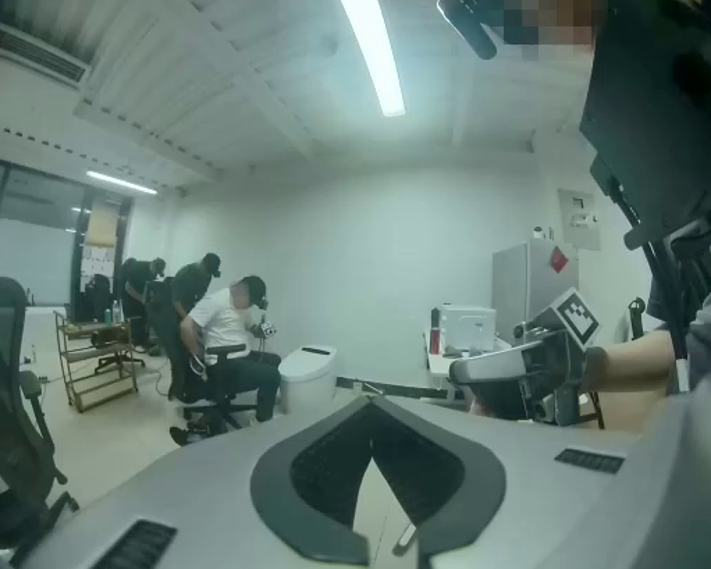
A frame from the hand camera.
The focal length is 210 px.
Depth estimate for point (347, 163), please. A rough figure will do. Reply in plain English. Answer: The depth of point (347, 163) is 2.3 m.
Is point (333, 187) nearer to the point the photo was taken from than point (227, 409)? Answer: no
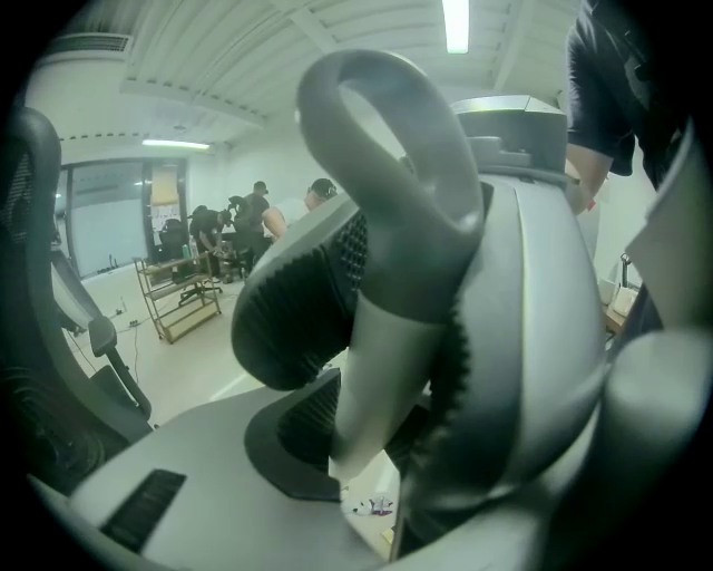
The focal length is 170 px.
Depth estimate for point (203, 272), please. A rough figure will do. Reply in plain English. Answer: The depth of point (203, 272) is 1.6 m.
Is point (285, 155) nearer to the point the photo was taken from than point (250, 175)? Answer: yes
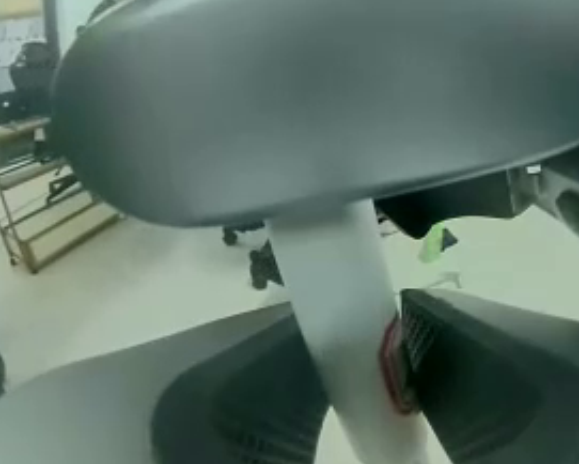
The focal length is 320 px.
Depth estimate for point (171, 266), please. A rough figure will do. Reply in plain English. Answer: The depth of point (171, 266) is 1.6 m.
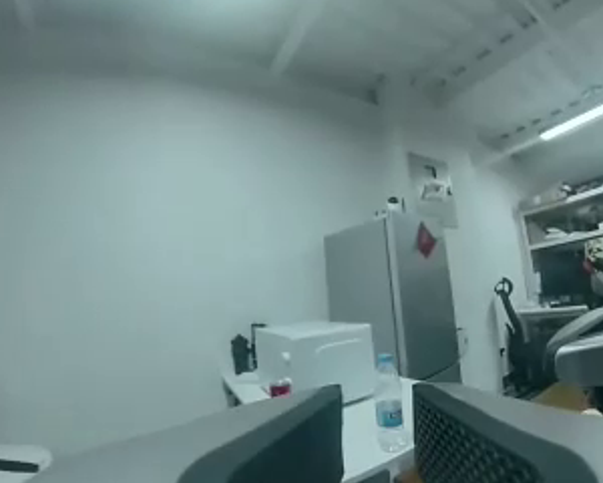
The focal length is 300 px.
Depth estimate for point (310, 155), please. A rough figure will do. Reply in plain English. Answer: The depth of point (310, 155) is 2.1 m.
